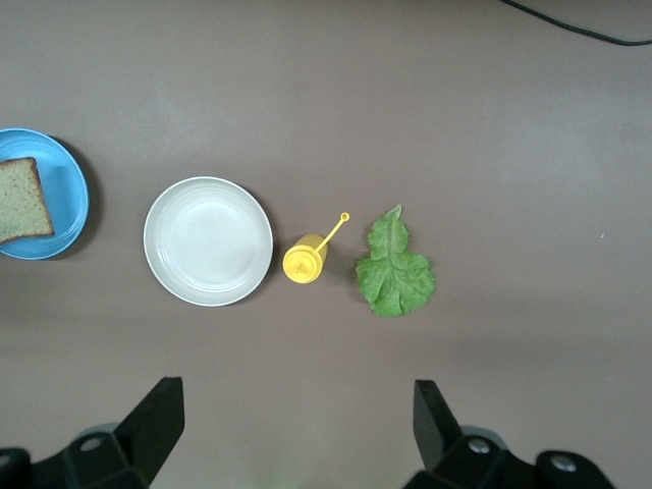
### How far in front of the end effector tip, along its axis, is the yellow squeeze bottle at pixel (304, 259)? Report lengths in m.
0.301 metres

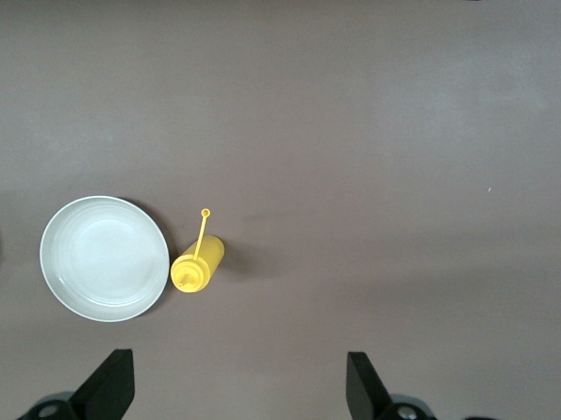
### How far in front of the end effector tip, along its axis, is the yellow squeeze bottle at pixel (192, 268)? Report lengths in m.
0.256 metres

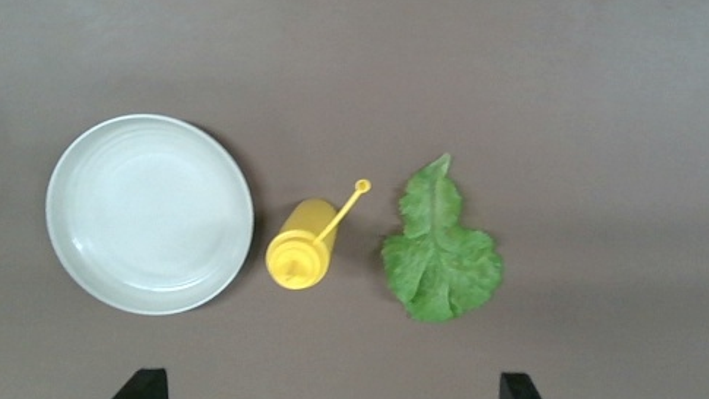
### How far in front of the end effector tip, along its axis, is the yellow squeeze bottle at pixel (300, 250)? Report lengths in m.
0.256 metres

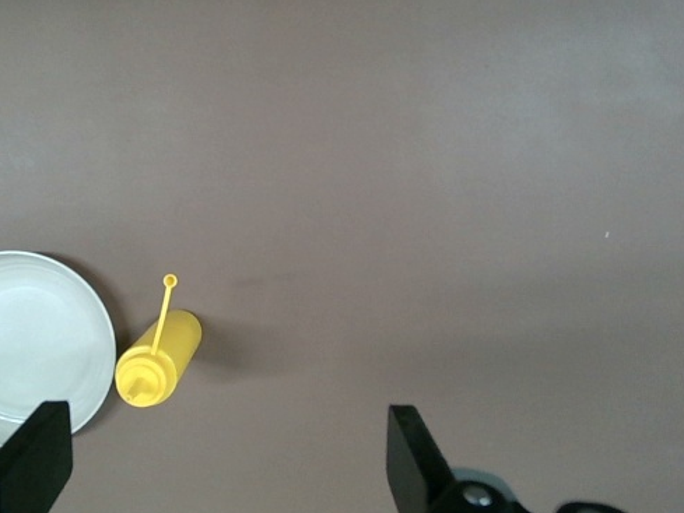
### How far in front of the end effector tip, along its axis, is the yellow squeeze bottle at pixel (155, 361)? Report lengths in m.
0.230 metres

